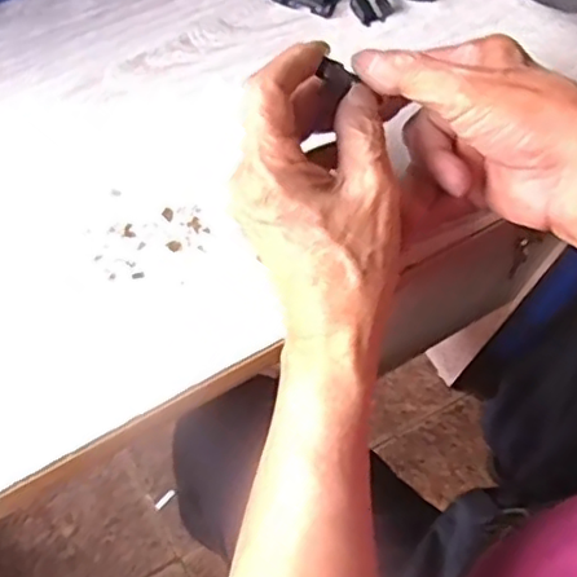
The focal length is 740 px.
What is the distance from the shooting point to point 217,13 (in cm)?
47.6

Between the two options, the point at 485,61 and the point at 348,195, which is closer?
the point at 348,195

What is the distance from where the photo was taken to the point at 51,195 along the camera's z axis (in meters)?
0.41

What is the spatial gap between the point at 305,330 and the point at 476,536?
0.21m

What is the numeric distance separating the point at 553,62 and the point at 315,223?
0.24 metres

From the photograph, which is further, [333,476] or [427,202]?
[427,202]

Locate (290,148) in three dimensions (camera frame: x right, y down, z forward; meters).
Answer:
(0.001, -0.062, 0.332)

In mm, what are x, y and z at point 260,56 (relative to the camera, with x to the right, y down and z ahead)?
(-17, -144, 468)

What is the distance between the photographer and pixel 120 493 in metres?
1.12

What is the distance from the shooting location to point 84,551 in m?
1.07

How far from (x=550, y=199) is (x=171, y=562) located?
905 millimetres

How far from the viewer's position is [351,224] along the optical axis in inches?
13.07

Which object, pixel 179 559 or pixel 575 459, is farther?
pixel 179 559

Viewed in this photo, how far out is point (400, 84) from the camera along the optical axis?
364 mm

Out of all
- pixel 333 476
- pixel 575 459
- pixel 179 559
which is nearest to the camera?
pixel 333 476

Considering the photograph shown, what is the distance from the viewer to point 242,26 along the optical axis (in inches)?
18.66

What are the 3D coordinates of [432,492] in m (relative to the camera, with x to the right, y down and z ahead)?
(0.219, 0.310, 1.123)

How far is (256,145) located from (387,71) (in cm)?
8.2

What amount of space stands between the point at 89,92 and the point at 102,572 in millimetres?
821

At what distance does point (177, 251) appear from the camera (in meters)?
0.41

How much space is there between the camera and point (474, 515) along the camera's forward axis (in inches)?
19.10

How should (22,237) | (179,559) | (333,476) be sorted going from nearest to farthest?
(333,476)
(22,237)
(179,559)

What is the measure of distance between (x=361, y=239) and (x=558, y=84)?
4.46 inches
